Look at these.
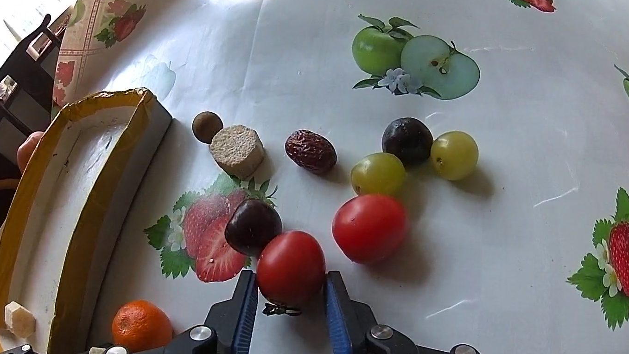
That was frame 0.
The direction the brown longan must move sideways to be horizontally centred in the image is right.
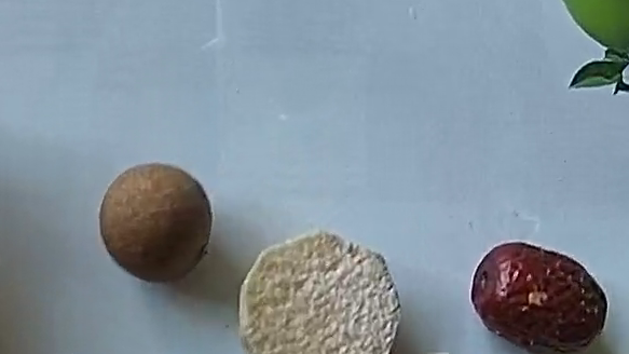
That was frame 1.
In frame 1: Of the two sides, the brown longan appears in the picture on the left.
